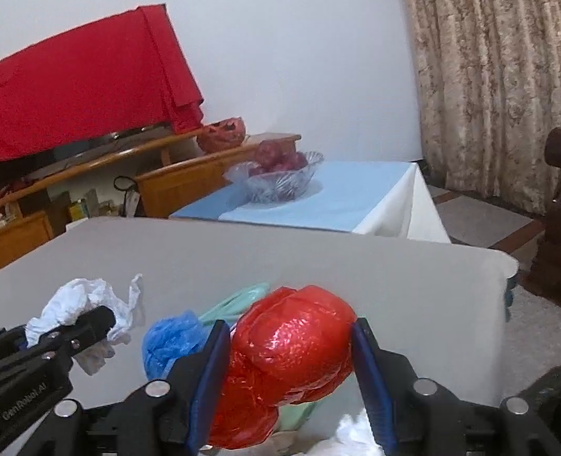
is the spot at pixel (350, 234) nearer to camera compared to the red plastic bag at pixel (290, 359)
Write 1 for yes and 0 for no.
0
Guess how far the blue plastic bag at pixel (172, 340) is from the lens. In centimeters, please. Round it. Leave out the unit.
26
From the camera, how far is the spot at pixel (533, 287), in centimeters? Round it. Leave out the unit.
96
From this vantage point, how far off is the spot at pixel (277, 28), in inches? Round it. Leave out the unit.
69
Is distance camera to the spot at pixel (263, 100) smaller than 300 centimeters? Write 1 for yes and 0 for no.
1
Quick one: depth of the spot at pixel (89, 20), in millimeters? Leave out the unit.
1217
